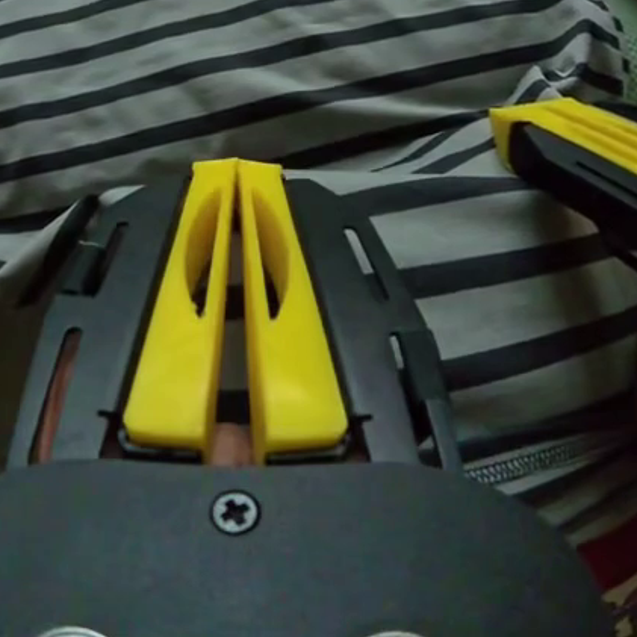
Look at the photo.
From the viewpoint of this photo, the spot at pixel <366, 93> is 10in away.
The Euclidean distance from the spot at pixel <366, 93> to the spot at pixel <177, 132> measures 5in.
Of the spot at pixel <124, 12> and the spot at pixel <551, 14>, the camera is closer to the spot at pixel <124, 12>.
The range from the camera to the spot at pixel <31, 280> is 9in.
distance from the spot at pixel <124, 12> to the spot at pixel <551, 14> is roughly 13in
The range from the camera to the spot at pixel <147, 177> is 9in.
Along the camera's viewing axis, the spot at pixel <177, 132> is 9in out.
The z-distance from the camera to the spot at pixel <87, 21> is 8in.
